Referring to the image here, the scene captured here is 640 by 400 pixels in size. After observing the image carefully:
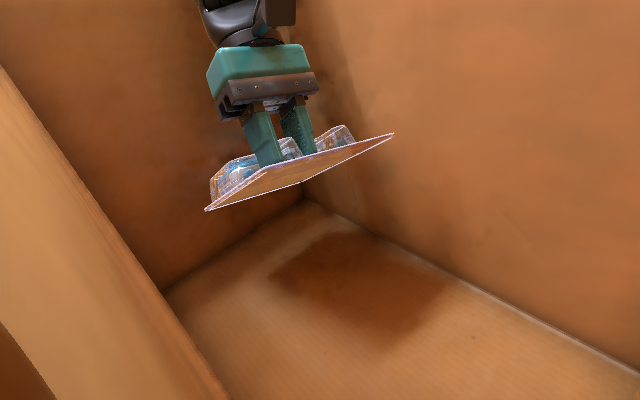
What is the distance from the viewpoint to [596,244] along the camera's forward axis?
0.997 feet

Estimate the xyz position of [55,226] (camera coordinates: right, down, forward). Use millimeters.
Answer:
(-30, 3, 42)

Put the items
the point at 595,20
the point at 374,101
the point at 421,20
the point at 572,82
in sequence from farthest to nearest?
the point at 374,101 > the point at 421,20 > the point at 572,82 > the point at 595,20

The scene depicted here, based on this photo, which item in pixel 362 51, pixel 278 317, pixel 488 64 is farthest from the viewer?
pixel 278 317

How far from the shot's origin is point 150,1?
1.405ft

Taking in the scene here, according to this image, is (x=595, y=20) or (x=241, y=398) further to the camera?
(x=241, y=398)

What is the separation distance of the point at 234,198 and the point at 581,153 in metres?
0.351

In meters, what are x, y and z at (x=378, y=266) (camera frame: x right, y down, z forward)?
(0.081, 0.092, 0.508)

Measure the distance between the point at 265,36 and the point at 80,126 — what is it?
248mm

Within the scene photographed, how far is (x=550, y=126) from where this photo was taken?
28.2cm

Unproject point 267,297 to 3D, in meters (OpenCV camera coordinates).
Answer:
(-0.072, 0.134, 0.506)

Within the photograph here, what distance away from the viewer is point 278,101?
0.371 meters

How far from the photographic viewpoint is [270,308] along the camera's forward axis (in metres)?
0.489

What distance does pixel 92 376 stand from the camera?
2.1cm

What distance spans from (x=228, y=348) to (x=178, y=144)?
10.89 inches

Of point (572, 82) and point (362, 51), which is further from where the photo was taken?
point (362, 51)

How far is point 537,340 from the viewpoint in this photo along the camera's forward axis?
37.9 cm

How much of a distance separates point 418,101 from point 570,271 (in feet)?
0.696

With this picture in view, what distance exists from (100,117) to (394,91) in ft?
1.121

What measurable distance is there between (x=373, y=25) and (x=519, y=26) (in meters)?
0.141

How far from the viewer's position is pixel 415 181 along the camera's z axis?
0.432 meters

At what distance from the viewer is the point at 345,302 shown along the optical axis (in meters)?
0.471

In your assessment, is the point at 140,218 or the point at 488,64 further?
the point at 140,218
